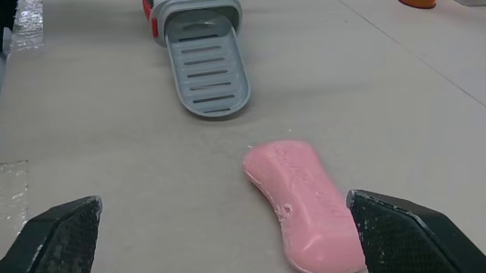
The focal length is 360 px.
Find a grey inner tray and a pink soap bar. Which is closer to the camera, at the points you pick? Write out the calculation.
Grey inner tray: pixel (201, 37), depth ≈ 29.5 cm
Pink soap bar: pixel (319, 231), depth ≈ 17.3 cm
Depths: 17.3 < 29.5
Answer: pink soap bar
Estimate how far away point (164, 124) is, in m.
0.25
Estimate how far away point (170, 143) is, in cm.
23.9
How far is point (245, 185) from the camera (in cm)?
21.5
